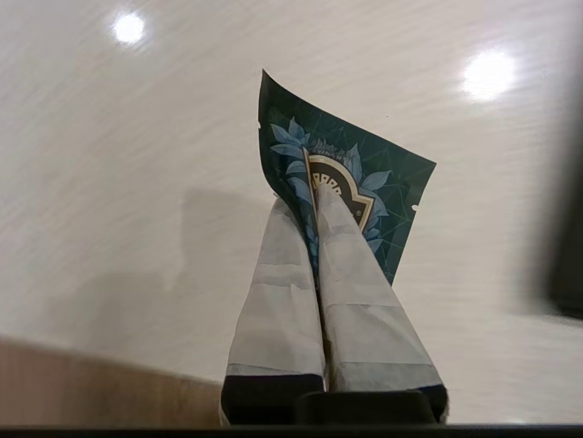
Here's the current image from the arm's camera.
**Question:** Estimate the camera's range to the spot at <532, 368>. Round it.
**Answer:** 25 centimetres.

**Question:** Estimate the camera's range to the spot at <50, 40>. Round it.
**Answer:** 25 centimetres.

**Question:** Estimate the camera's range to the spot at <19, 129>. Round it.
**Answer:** 25 centimetres.

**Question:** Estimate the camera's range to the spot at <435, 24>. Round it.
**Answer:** 24 centimetres.

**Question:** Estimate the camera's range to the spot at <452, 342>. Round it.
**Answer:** 25 centimetres.

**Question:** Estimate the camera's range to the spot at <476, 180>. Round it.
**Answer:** 24 centimetres.

